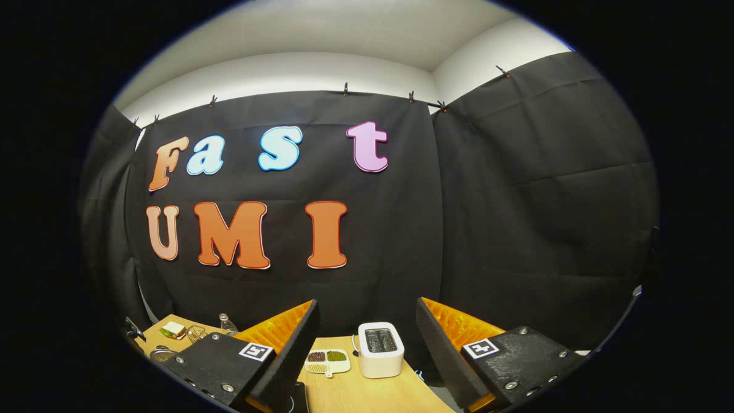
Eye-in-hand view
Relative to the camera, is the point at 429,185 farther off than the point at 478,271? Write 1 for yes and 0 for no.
1
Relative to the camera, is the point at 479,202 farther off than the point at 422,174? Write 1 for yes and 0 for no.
0
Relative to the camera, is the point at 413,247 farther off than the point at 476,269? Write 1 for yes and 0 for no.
1
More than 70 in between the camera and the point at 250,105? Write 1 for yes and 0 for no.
0
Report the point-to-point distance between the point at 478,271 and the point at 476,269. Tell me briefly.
Roughly 0.5 in in a straight line.
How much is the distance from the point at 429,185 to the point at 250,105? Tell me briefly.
Somewhere around 50.4 in.
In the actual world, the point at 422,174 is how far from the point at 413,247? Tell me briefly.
approx 19.4 in
